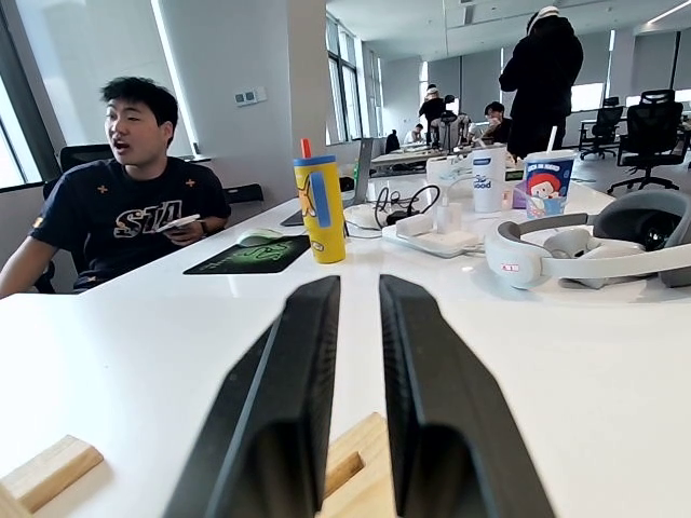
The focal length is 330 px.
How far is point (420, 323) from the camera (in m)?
0.072
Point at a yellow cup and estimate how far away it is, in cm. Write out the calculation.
Position in the image: (315, 173)
Edge pixels: (314, 157), (329, 262)
Size in the image = √((329 - 314)² + (262 - 157)²) = 106 px
Actual size ≈ 20.1 cm
Distance = focal length × actual size / size in the image = 330 × 20.1 / 106 = 62.6 cm
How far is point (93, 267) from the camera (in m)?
1.088
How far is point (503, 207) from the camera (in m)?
0.900
